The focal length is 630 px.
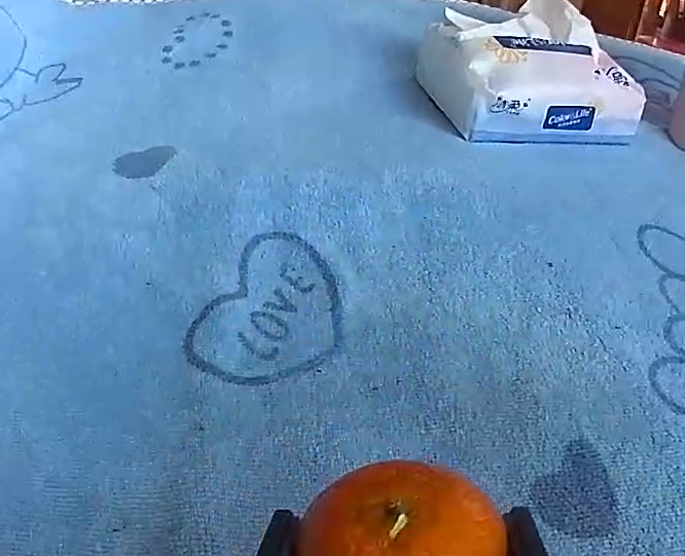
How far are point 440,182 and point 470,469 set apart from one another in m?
0.161

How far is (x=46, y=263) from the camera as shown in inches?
9.61

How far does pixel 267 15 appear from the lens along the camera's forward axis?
453mm

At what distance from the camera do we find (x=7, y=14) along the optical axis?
1.240ft

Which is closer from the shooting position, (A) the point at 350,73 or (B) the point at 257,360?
(B) the point at 257,360

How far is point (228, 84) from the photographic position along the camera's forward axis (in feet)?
1.260

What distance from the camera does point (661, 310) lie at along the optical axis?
0.253m

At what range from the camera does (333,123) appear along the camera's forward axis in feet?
1.151

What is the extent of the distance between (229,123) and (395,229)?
0.126m

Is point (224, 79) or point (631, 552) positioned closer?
point (631, 552)

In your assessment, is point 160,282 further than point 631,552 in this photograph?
Yes

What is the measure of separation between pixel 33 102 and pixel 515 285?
31.8 centimetres

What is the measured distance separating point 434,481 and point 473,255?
0.175 meters

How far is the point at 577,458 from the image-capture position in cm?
19.1

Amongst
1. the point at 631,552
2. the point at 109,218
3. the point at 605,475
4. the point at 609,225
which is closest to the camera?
the point at 631,552

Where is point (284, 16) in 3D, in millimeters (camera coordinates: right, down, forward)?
(-47, -199, 453)

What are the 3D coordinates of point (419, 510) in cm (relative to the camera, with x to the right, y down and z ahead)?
(1.2, 3.8, 9.9)

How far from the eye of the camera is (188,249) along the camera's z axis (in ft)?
0.843

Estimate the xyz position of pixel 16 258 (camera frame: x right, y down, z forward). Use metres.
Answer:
(-0.139, -0.012, 0.245)

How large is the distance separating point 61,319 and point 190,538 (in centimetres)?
10.4

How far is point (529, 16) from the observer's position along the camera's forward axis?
0.375 metres

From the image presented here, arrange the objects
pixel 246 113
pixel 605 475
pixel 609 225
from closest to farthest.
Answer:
pixel 605 475 < pixel 609 225 < pixel 246 113

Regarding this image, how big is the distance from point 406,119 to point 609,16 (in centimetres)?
120.0
